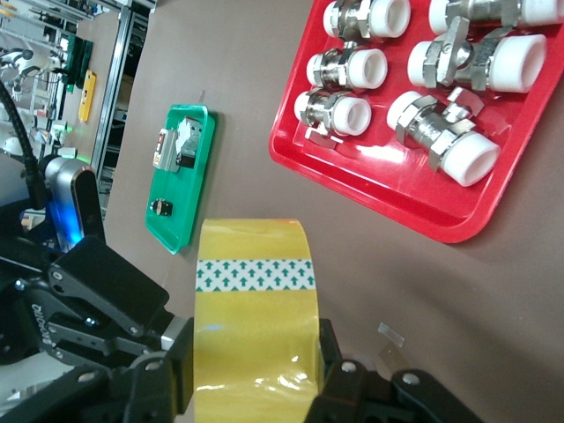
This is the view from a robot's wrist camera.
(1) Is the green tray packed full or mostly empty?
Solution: Mostly empty
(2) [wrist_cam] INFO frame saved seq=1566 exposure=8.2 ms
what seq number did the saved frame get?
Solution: 1566
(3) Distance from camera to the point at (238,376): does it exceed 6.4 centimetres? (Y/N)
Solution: Y.
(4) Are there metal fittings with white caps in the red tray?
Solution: Yes, several.
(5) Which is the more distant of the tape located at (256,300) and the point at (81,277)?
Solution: The point at (81,277).
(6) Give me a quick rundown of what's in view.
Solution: A black gripper is in the foreground with a yellow roll of tape between its fingers, above a brownish-grey table. A red tray of metal fittings with white ends is at upper right, and a smaller green tray with a few small parts is to the left. Other equipment and metal framing are visible in the background at upper left.
